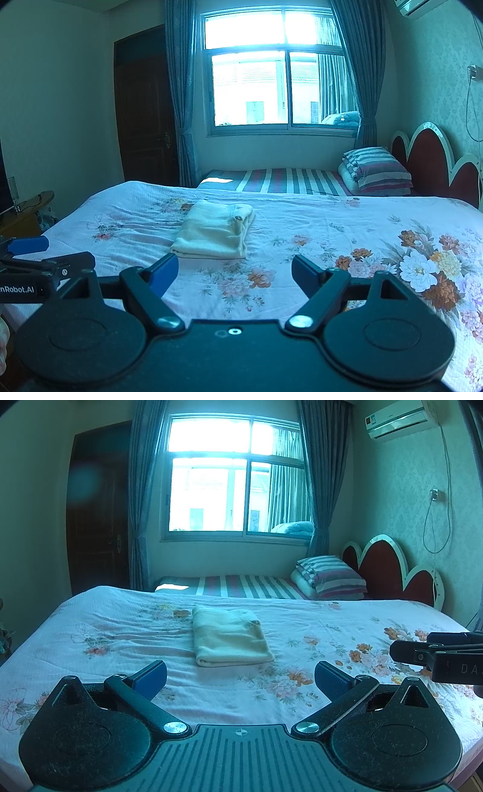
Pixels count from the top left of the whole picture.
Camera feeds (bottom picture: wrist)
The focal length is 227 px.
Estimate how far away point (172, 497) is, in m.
2.124
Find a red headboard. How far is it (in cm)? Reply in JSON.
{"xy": [389, 571], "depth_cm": 162.6}
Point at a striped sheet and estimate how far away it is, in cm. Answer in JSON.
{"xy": [241, 585], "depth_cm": 211.4}
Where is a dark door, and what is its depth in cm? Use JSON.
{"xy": [97, 520], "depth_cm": 196.6}
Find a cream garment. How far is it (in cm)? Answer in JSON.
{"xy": [230, 638], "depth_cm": 57.6}
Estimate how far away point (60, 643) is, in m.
0.459
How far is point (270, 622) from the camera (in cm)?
75.3
